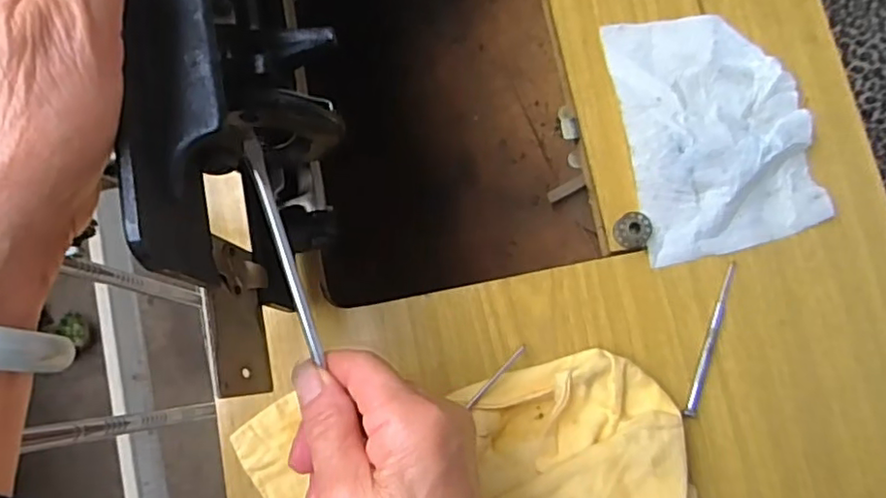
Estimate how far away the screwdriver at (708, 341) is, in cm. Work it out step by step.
Edge pixels: (734, 264), (688, 419)
True size parallel to the image plane ≈ 9.7 cm
Size in pixels = √((734 - 688)² + (419 - 264)²) = 162 px
Focal length ≈ 620 px
Depth = focal length · true size / size in pixels = 620 · 9.7 / 162 = 37.1 cm
